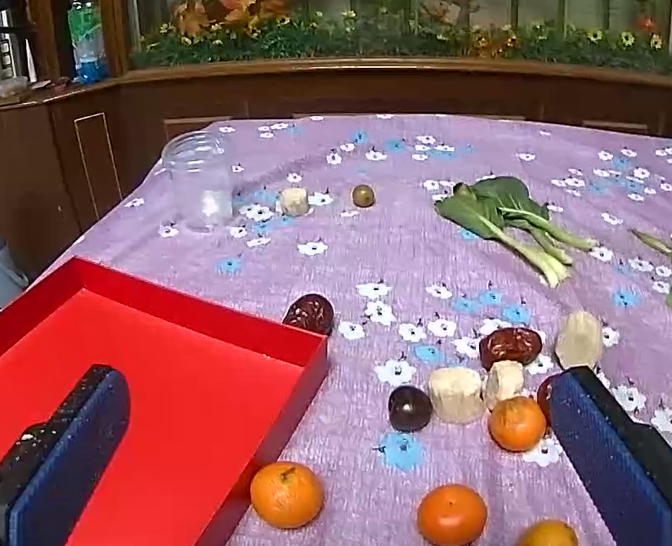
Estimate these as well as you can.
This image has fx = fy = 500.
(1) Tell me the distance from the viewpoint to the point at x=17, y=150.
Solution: 136.7 centimeters.
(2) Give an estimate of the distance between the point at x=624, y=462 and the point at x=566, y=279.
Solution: 36.7 centimeters.
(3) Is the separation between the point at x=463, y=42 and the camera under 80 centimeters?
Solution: Nope.
